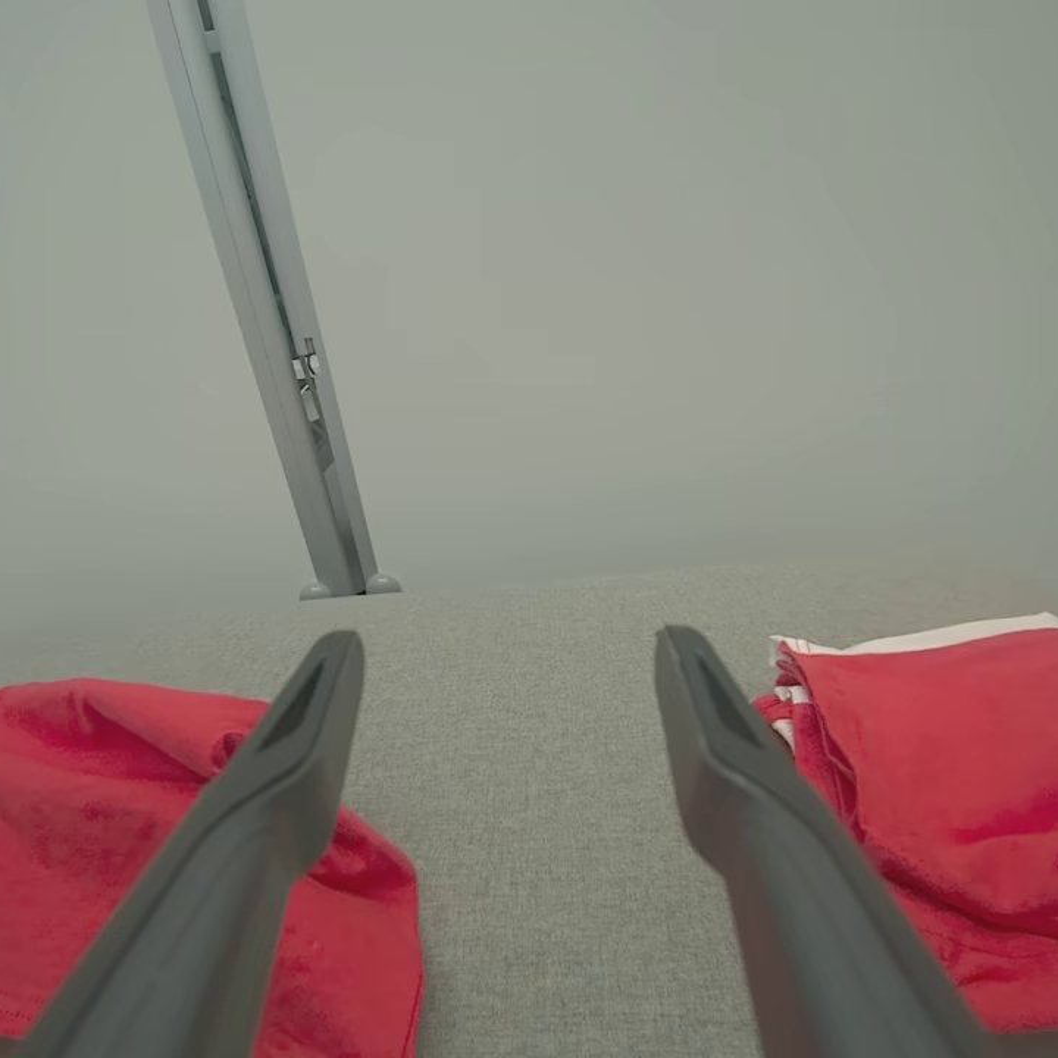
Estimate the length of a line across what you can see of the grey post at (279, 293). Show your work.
Actual span ≈ 7.4 cm
Opposite edges: (234, 306), (309, 286)
Apparent span = √((309 - 234)² + (306 - 286)²) = 78 px
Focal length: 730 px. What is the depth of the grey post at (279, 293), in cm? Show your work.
Depth = focal length × actual span / apparent span = 730 × 7.4 / 78 = 69.3 cm
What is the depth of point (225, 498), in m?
0.78
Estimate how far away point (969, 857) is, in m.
0.21
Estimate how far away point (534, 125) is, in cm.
59.0
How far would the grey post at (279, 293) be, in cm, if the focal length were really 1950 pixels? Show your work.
Depth = focal length × actual span / apparent span = 1950 × 7.4 / 78 = 185.0 cm
